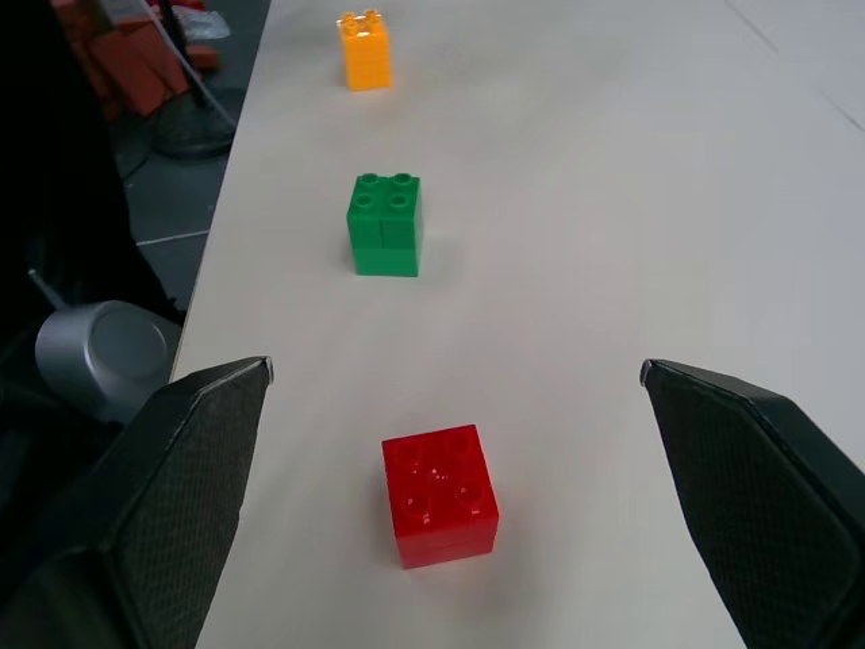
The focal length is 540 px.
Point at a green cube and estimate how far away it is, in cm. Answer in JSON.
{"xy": [383, 225], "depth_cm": 23.4}
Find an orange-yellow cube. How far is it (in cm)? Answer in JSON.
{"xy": [364, 50], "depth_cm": 34.9}
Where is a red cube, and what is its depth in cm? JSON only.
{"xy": [438, 495], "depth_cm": 15.6}
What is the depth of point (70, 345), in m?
0.35
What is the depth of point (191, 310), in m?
0.25
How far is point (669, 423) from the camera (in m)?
0.09
